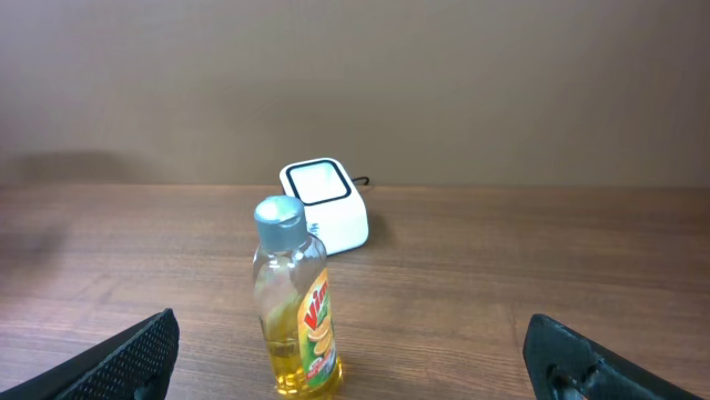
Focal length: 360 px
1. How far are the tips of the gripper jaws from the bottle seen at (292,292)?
About 14.1 centimeters from the bottle seen at (292,292).
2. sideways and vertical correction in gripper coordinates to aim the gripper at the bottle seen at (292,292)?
Move the gripper 3.8 centimeters to the left and 7.8 centimeters down.
